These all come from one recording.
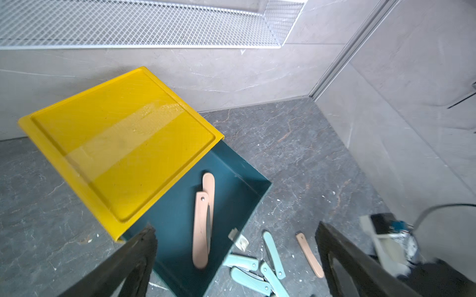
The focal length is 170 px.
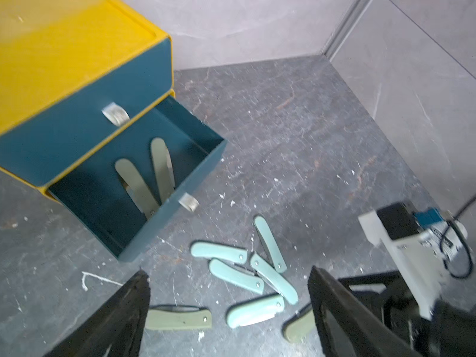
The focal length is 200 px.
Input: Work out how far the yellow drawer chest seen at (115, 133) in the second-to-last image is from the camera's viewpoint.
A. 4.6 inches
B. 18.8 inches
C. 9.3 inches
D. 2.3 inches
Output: C. 9.3 inches
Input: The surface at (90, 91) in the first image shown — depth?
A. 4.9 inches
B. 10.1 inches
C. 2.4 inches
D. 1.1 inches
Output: B. 10.1 inches
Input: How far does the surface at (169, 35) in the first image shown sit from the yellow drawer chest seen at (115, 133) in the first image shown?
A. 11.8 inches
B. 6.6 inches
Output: B. 6.6 inches
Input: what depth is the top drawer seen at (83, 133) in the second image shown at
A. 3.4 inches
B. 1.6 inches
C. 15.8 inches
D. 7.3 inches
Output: D. 7.3 inches
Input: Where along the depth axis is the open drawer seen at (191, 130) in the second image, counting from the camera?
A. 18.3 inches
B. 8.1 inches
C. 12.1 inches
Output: C. 12.1 inches
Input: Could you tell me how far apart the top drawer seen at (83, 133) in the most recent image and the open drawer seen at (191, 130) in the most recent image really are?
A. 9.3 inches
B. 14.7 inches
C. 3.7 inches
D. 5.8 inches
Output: D. 5.8 inches
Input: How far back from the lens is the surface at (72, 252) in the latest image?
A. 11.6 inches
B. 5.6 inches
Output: A. 11.6 inches
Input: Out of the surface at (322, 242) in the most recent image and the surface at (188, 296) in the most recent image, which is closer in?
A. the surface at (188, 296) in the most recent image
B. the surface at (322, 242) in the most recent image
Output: A. the surface at (188, 296) in the most recent image
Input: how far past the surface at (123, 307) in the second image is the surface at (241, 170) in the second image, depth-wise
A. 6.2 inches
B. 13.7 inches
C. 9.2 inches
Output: B. 13.7 inches
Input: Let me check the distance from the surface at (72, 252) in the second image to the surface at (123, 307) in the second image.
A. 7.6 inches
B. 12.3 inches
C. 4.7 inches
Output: B. 12.3 inches
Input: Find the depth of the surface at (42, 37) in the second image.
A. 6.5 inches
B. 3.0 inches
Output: A. 6.5 inches
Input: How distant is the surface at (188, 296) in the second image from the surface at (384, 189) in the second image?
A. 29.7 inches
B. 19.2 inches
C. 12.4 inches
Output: B. 19.2 inches
